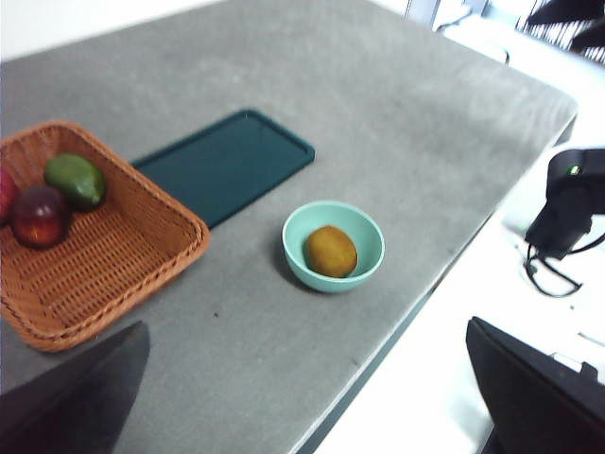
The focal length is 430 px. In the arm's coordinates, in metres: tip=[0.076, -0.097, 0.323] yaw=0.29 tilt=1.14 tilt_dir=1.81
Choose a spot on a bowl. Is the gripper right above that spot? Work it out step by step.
Bowl: pixel (316, 215)
Where the gripper would land: below the image
Error right in the image ≈ 0.036 m
Error up in the image ≈ 0.325 m
Image right, in the arm's axes = (cos(yaw), sin(yaw)) = (cos(0.29), sin(0.29)) = (0.958, 0.286)
Image up, in the arm's axes = (-sin(yaw), cos(yaw)) = (-0.286, 0.958)
Move = error right × image right + error up × image up = 0.036 × (0.958, 0.286) + 0.325 × (-0.286, 0.958) = (-0.058, 0.322) m
Goal = tip + move = (0.076, -0.097) + (-0.058, 0.322) = (0.018, 0.225) m
Distance to move = √((-0.058)² + 0.322²) = 0.327 m
Lined up (within 0.02 m)? 0.327 ≥ 0.02, so no
